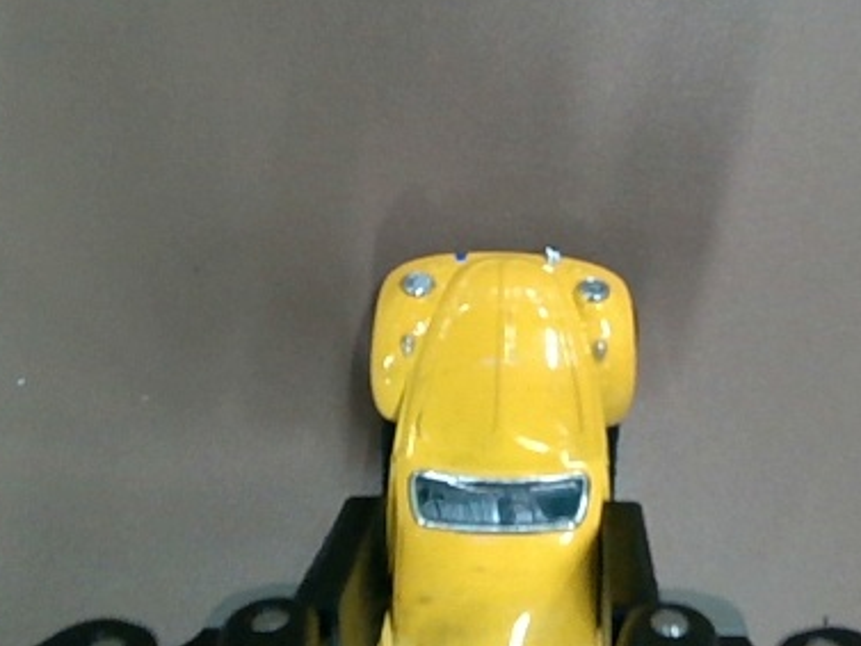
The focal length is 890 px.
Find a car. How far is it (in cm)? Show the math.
Position in the image: (501, 350)
Endpoints: (387, 511), (601, 511)
Apparent span = 601 - 387 = 214 px
True span: about 3.5 cm
Distance from the camera = focal length * true span / apparent span = 890 * 3.5 / 214 = 14.6 cm
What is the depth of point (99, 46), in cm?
15.6
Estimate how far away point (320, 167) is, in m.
0.16
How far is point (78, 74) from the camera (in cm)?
15.6
